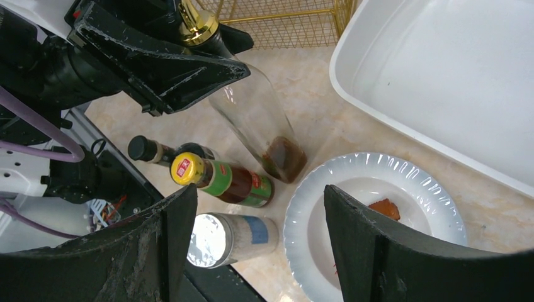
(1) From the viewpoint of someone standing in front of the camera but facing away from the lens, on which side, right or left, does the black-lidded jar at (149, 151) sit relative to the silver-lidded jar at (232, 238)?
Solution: left
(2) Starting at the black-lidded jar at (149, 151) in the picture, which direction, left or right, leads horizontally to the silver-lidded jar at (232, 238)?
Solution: right
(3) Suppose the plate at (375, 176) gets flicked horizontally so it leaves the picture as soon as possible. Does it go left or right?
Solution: right
